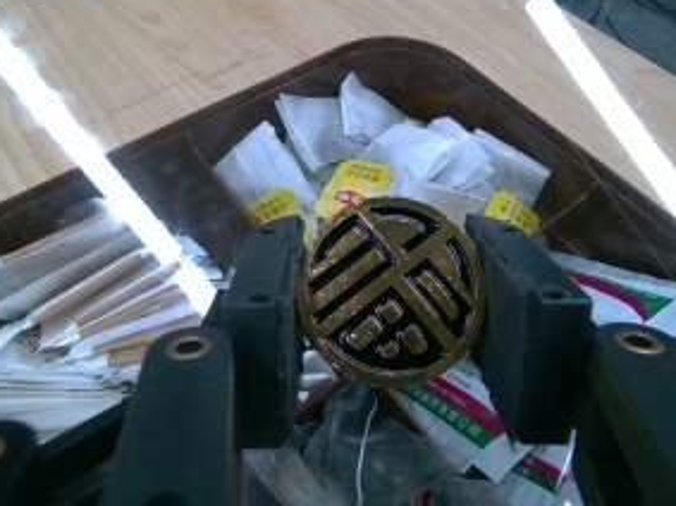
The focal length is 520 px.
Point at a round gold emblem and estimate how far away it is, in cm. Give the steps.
Position in the image: (388, 289)
Edge pixels: (390, 199), (390, 385)
Size in the image = 385 − 199 = 186 px
Physical size ≈ 3.3 cm
Depth = focal length × physical size / size in the image = 520 × 3.3 / 186 = 9.2 cm
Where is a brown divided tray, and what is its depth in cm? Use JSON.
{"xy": [607, 225], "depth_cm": 21.9}
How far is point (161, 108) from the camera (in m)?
0.312
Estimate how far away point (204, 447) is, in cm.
5.1
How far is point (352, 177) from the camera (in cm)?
22.7
